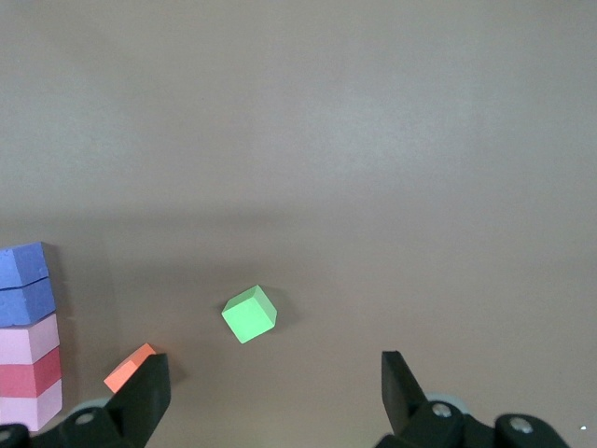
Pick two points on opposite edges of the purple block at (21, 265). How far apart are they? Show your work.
Real size: about 6.1 cm
Edge pixels: (18, 246), (25, 285)
Size in the image = sqrt((25 - 18)^2 + (285 - 246)^2) = 40 px
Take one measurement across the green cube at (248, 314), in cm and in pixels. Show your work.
Real size: about 7.3 cm
Edge pixels: (230, 326), (270, 302)
Size in the image = sqrt((270 - 230)^2 + (326 - 302)^2) = 47 px
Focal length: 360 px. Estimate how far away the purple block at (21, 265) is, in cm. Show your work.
Depth = focal length * real size / size in the image = 360 * 6.1 / 40 = 54.9 cm
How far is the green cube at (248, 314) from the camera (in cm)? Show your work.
Depth = focal length * real size / size in the image = 360 * 7.3 / 47 = 55.9 cm
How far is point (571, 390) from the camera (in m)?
0.630
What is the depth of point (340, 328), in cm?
61.8
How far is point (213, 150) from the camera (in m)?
0.573
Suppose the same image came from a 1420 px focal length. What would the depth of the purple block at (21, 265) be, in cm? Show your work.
Depth = focal length * real size / size in the image = 1420 * 6.1 / 40 = 216.6 cm
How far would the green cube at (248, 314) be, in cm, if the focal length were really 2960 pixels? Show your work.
Depth = focal length * real size / size in the image = 2960 * 7.3 / 47 = 459.7 cm
